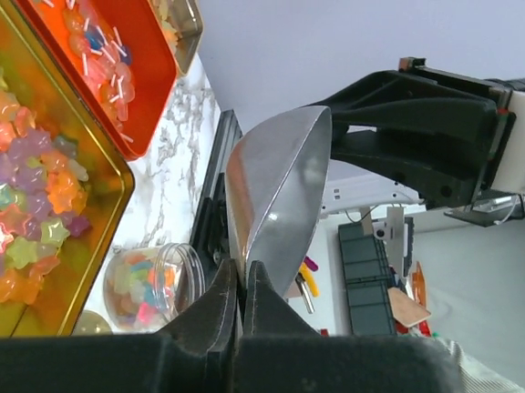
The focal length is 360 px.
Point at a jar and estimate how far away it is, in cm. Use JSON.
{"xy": [151, 282], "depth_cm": 32.5}
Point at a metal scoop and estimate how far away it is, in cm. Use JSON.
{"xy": [275, 176], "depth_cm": 14.8}
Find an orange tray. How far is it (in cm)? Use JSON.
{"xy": [154, 67], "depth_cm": 41.4}
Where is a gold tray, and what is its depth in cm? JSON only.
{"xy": [35, 77], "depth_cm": 24.2}
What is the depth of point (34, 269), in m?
0.24
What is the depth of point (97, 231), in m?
0.27
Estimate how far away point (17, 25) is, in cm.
21.6
